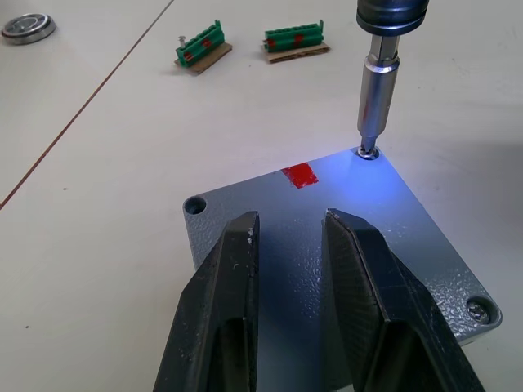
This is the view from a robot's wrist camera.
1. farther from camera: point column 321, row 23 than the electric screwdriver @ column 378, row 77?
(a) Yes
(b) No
(a)
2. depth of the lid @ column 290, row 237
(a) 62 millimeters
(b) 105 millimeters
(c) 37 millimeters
(b)
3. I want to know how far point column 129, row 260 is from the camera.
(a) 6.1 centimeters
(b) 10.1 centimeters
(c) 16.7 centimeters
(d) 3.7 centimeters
(c)
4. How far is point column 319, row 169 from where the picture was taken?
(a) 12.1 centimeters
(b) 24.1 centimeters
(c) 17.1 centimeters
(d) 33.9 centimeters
(a)
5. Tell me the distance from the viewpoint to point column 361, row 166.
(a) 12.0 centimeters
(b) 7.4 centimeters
(a)
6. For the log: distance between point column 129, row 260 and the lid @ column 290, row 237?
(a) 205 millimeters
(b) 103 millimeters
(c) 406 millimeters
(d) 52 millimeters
(b)
